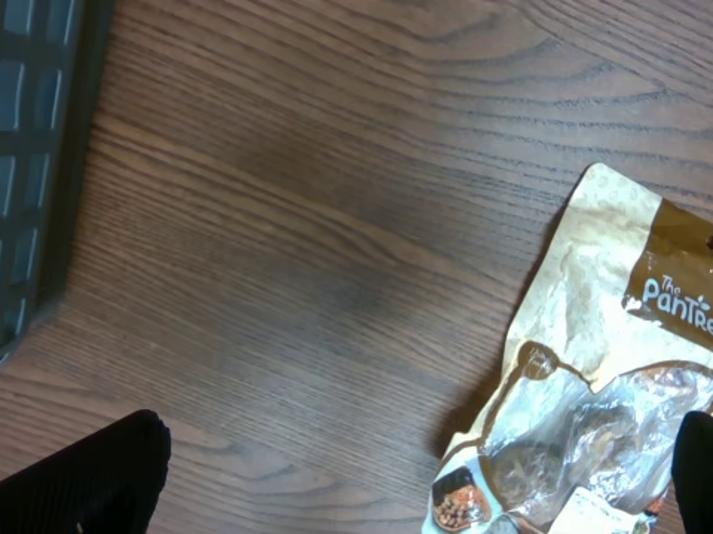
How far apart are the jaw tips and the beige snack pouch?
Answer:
19.9 cm
